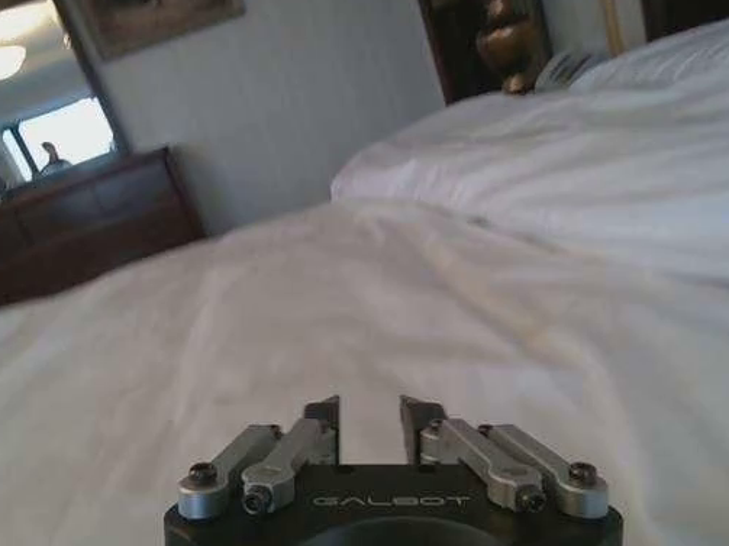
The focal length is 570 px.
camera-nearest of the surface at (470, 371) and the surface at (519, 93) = surface at (470, 371)
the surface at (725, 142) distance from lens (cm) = 43.0
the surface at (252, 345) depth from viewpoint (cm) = 54.4
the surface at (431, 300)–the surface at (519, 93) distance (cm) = 180.3
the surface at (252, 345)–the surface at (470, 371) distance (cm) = 23.4
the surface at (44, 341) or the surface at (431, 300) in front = surface at (431, 300)
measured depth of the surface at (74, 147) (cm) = 292.0
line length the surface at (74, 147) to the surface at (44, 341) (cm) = 244.4
